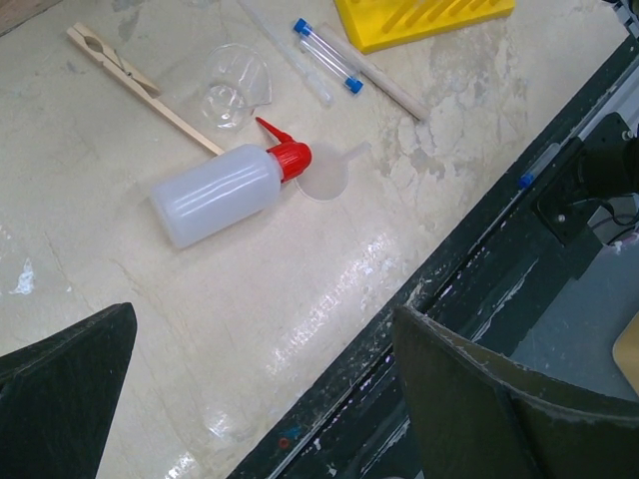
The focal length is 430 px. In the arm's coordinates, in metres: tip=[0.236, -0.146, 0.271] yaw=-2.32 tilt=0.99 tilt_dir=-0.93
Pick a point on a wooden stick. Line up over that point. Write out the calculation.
Wooden stick: pixel (337, 42)
Where the gripper would land: (196, 301)
Error right in the picture ~ 0.134 m
Error up in the picture ~ 0.271 m
Picture right, in the arm's axes = (cos(yaw), sin(yaw)) = (cos(-2.32), sin(-2.32)) = (-0.681, -0.732)
Picture up, in the arm's axes = (-sin(yaw), cos(yaw)) = (0.732, -0.681)
Move = error right * picture right + error up * picture up = 0.134 * (-0.681, -0.732) + 0.271 * (0.732, -0.681) = (0.107, -0.283) m
Goal = tip + move = (0.236, -0.146) + (0.107, -0.283) = (0.343, -0.429) m
Length of the move = sqrt(0.107**2 + (-0.283)**2) = 0.303 m
Lined up to begin with (within 0.02 m)? 0.303 >= 0.02, so no
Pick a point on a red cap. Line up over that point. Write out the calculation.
Red cap: pixel (294, 155)
Where the gripper would land: (196, 301)
Error right in the picture ~ 0.078 m
Error up in the picture ~ 0.133 m
Picture right, in the arm's axes = (cos(yaw), sin(yaw)) = (cos(-2.32), sin(-2.32)) = (-0.681, -0.732)
Picture up, in the arm's axes = (-sin(yaw), cos(yaw)) = (0.732, -0.681)
Move = error right * picture right + error up * picture up = 0.078 * (-0.681, -0.732) + 0.133 * (0.732, -0.681) = (0.044, -0.148) m
Goal = tip + move = (0.236, -0.146) + (0.044, -0.148) = (0.280, -0.294) m
Length of the move = sqrt(0.044**2 + (-0.148)**2) = 0.154 m
Lined up to begin with (within 0.02 m)? 0.154 >= 0.02, so no
